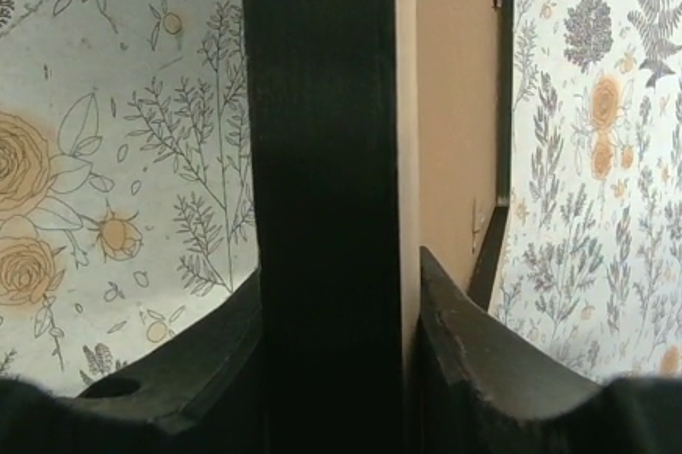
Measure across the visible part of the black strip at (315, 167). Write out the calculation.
Actual size ≈ 1.9 cm
Endpoints: (252, 169), (396, 165)
Size in the image = sqrt((396 - 252)^2 + (169 - 165)^2) = 144 px
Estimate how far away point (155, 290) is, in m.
0.29
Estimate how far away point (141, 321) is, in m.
0.29
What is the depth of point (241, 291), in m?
0.11
